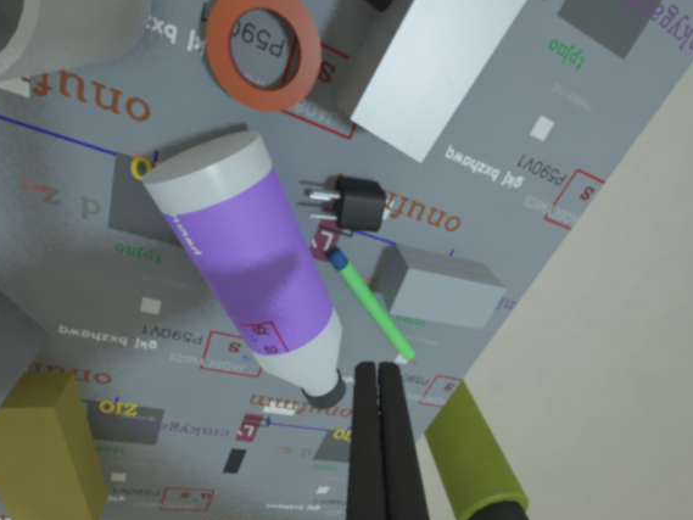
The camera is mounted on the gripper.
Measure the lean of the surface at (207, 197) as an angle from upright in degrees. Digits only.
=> 88
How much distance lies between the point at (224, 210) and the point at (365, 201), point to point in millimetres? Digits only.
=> 76
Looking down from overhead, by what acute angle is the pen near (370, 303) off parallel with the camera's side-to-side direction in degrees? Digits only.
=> 59
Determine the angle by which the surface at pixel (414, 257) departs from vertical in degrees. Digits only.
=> 0
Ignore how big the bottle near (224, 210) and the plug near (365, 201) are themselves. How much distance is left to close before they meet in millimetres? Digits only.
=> 8
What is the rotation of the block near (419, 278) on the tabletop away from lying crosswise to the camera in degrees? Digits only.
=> 17
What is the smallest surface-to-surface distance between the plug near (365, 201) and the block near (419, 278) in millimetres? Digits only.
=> 27
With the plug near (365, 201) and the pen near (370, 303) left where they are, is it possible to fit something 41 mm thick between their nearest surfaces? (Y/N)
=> N
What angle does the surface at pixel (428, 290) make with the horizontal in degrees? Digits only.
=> 0
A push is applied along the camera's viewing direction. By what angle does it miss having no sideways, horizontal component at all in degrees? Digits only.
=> 30
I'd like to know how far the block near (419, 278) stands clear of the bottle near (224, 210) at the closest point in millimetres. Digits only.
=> 32
